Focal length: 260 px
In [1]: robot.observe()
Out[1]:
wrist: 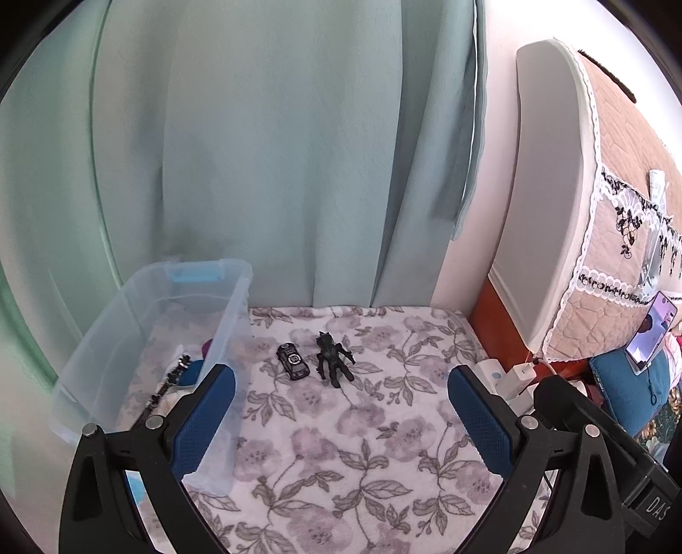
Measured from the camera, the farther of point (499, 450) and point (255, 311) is point (255, 311).
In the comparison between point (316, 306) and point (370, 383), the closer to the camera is point (370, 383).
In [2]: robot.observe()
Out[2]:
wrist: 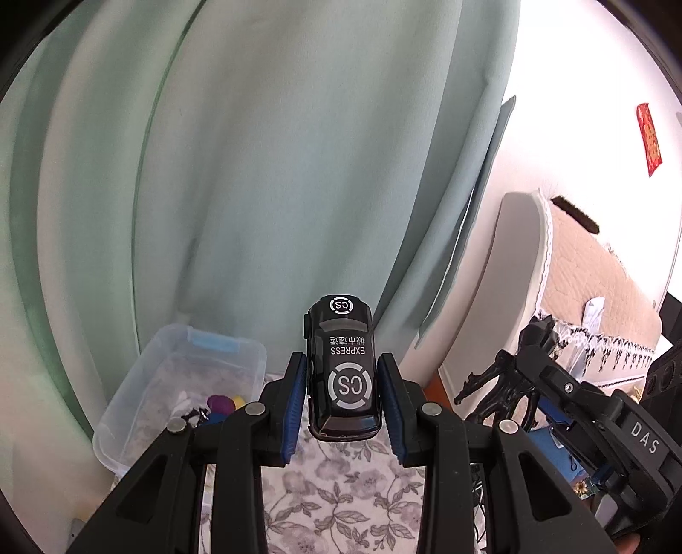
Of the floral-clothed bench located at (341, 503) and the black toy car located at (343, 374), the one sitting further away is the floral-clothed bench.
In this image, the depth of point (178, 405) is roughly 428 mm.
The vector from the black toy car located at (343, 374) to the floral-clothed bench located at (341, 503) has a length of 411 mm.
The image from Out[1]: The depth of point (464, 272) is 488 mm.
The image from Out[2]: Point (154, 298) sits 408 mm from the camera.
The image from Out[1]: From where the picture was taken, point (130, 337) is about 301 mm away.
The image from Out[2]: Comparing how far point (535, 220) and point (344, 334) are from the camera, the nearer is point (344, 334).
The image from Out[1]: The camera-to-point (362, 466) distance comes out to 275 mm.
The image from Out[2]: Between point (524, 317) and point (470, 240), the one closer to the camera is point (524, 317).
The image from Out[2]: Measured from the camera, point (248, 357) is 450 mm away.
